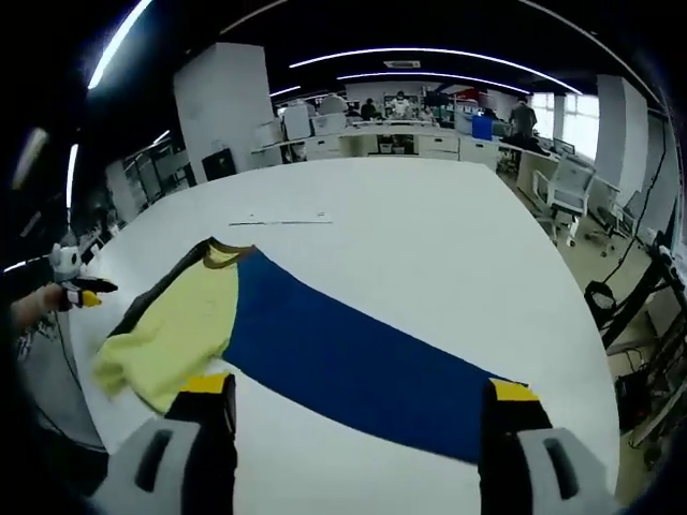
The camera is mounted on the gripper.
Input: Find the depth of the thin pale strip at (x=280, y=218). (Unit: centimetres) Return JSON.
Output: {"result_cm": 48.7}
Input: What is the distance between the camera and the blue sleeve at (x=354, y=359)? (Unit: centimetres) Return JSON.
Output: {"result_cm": 21.2}
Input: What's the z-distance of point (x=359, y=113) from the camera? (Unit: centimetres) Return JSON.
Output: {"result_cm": 455.8}
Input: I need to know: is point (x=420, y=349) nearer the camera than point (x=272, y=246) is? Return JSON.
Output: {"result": true}
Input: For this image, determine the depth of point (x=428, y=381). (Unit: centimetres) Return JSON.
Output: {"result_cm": 18.4}
